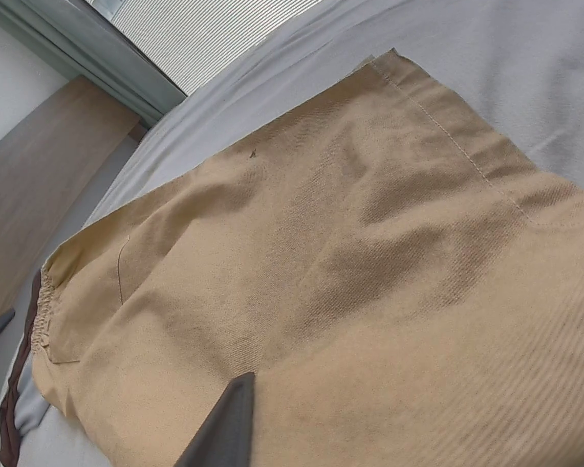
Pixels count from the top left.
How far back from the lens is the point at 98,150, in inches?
~36.5 in
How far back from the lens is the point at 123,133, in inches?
~41.3 in
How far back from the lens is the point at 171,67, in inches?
~40.8 in
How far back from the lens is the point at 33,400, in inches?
~8.9 in
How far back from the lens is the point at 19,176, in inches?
~25.1 in
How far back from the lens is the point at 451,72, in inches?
~5.6 in
